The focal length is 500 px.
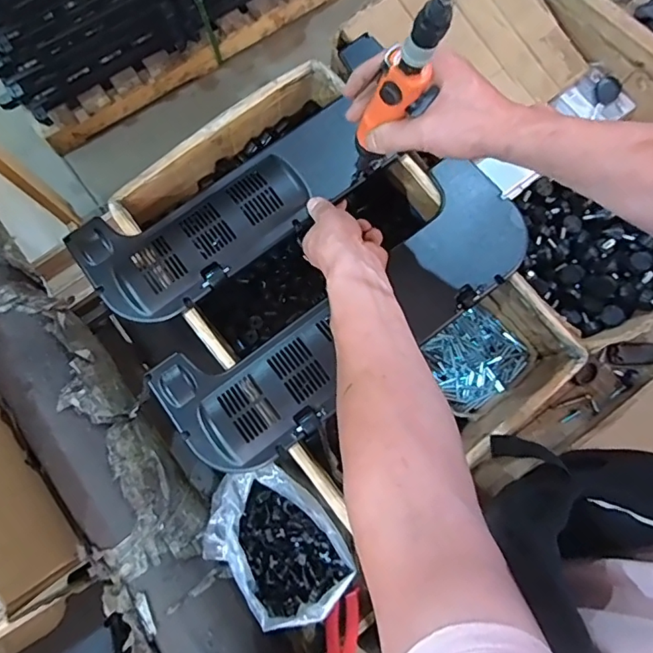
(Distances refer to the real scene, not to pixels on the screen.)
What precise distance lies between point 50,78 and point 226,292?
3.658ft

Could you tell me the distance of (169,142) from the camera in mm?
1617

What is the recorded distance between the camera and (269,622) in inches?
22.26

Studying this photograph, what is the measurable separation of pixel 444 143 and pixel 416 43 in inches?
3.71

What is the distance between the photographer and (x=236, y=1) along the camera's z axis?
1.47 meters

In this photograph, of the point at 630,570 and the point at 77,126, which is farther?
the point at 77,126

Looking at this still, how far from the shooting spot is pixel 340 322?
461 mm

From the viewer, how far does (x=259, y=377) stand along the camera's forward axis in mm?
572

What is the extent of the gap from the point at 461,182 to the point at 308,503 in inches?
16.61

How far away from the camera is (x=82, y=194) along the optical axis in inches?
58.73

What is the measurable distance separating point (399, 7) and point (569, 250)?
0.42m

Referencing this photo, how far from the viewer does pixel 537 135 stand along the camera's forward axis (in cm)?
41.2

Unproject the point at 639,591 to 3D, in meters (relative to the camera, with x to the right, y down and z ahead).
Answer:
(0.183, 0.155, 0.321)

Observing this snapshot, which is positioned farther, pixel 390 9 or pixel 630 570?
pixel 390 9

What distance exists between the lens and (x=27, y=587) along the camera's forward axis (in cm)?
48.6

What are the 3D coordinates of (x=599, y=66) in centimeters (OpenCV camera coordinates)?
(39.1, -37.4, 73.1)

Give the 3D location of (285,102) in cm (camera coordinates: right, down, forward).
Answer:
(-5.8, -31.9, 69.5)

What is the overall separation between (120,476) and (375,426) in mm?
315

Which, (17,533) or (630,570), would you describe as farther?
(17,533)

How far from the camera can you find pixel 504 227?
61.2cm

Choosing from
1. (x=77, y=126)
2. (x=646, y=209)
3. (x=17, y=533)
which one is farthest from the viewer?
(x=77, y=126)

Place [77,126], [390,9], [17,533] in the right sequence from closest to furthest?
1. [17,533]
2. [390,9]
3. [77,126]

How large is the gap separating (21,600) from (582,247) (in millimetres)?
791
